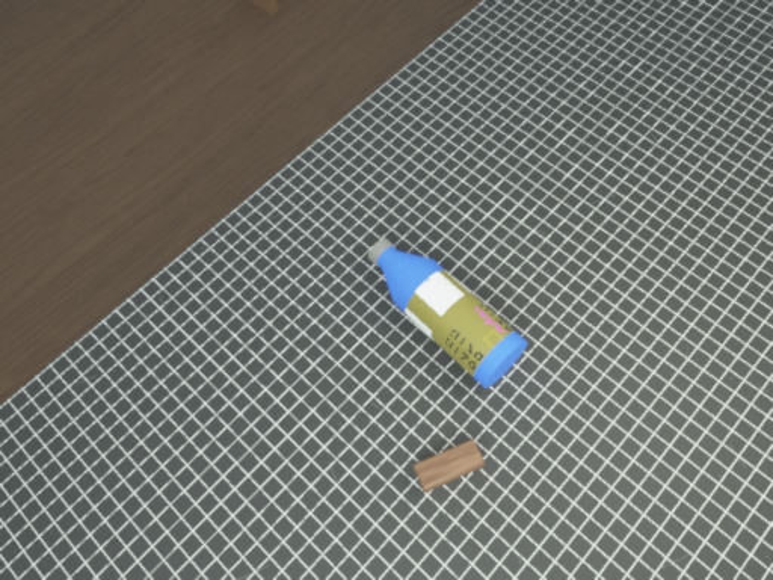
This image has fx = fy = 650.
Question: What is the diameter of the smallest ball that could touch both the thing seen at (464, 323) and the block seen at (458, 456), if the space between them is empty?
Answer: 5.2 cm

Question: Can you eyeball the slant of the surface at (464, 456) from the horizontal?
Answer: 0°

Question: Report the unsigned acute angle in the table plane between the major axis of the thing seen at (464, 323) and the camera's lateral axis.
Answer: 47°

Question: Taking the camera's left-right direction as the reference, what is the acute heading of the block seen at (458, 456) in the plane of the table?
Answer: 22°

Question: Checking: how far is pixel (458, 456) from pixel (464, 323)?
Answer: 13.0 cm

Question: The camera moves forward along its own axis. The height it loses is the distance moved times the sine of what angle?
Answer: 63°

